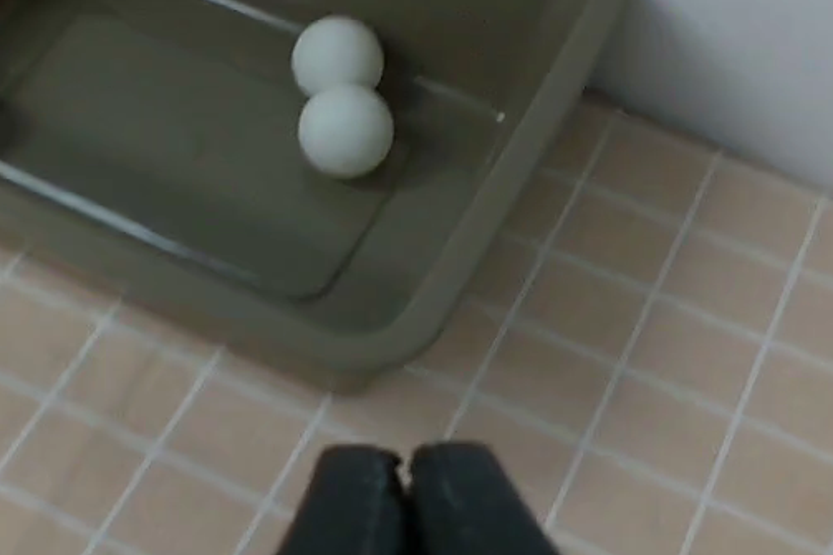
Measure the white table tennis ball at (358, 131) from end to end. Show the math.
Real span ≈ 3.9 cm
Opposite edges: (298, 131), (393, 131)
Span in the image = 393 − 298 = 95 px
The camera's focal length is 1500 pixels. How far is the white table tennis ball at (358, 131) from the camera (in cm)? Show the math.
Distance from the camera = focal length × real span / span in the image = 1500 × 3.9 / 95 = 61.6 cm
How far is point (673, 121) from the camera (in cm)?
66.8
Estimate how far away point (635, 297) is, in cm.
61.4
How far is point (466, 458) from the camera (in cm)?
11.1
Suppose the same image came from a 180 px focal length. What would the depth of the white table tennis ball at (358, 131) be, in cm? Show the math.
Distance from the camera = focal length × real span / span in the image = 180 × 3.9 / 95 = 7.4 cm
